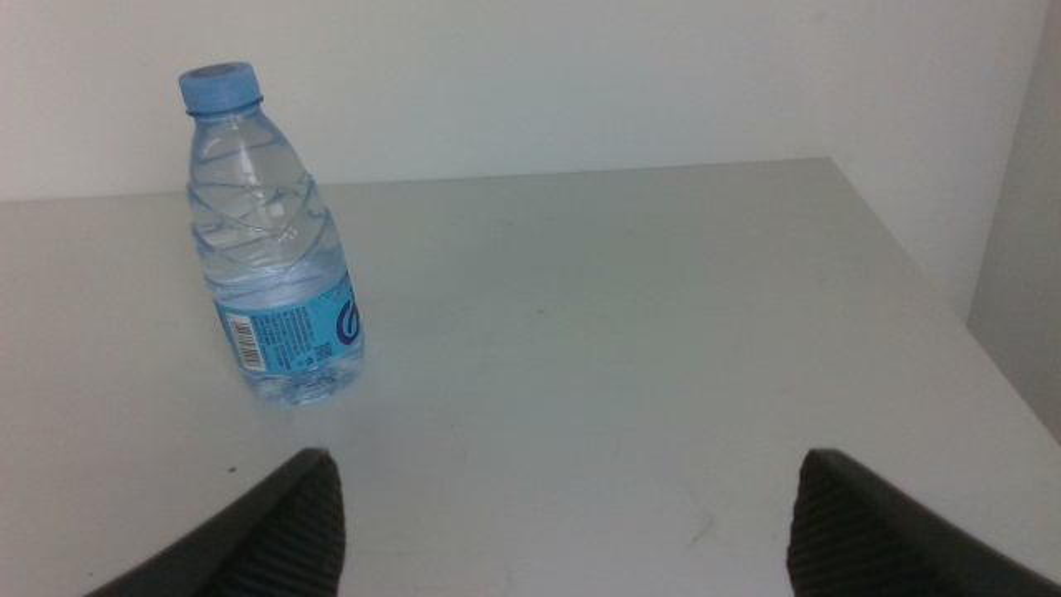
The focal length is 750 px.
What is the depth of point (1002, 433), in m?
0.331
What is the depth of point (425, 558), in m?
0.294
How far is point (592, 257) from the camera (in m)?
0.510
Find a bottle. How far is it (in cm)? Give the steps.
Position in the image: (262, 224)
Opposite edges: (218, 64), (311, 400)
Span in the image = √((311 − 218)² + (400 − 64)²) = 349 px
Actual span ≈ 16.5 cm
Distance = focal length × actual span ÷ span in the image = 750 × 16.5 ÷ 349 = 35.5 cm
